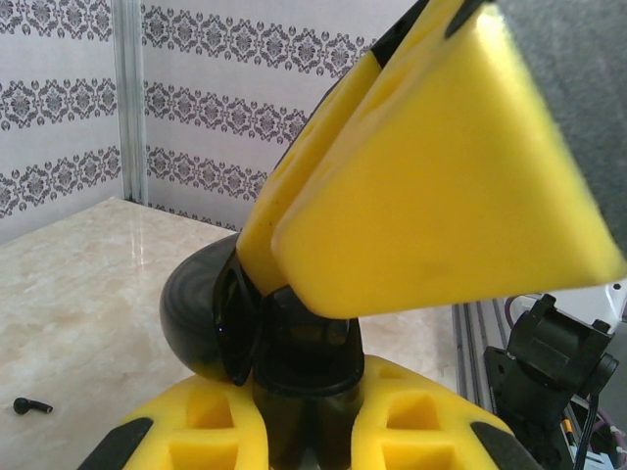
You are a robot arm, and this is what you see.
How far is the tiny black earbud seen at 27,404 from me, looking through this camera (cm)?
About 36.3 cm from the camera.
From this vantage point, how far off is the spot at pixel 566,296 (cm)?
37.3 cm from the camera.
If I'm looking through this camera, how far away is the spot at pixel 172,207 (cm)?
Depth: 87.7 cm.
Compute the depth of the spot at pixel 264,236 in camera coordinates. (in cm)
Roughly 7.8 cm.
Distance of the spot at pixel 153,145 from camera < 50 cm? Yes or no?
No.
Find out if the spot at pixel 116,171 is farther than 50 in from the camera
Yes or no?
No.
